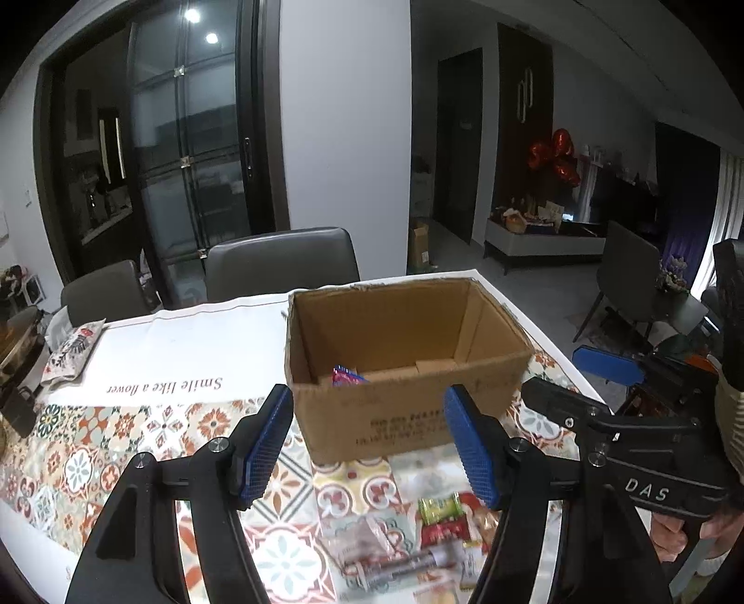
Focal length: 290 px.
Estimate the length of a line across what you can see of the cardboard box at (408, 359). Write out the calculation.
Real size ≈ 19.7 cm
Edges: (400, 283), (419, 447)
Size in pixels = √((419 − 400)² + (447 − 283)²) = 165 px
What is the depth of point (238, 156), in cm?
110.5
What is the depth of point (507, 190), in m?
2.183
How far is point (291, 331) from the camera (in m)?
0.278
